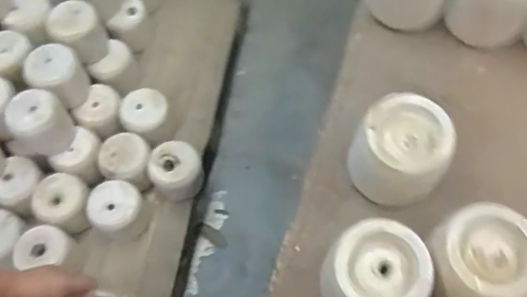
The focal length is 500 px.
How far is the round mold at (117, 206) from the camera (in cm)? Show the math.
Opposite edges: (86, 211), (148, 211)
Physical size ≈ 16.3 cm
Size in pixels = 148 - 86 = 62 px
Distance = focal length * physical size / size in pixels = 500 * 16.3 / 62 = 131.5 cm
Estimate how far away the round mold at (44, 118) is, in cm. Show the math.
Opposite edges: (4, 123), (74, 123)
Physical size ≈ 17.6 cm
Size in pixels = 74 - 4 = 70 px
Distance = focal length * physical size / size in pixels = 500 * 17.6 / 70 = 125.7 cm
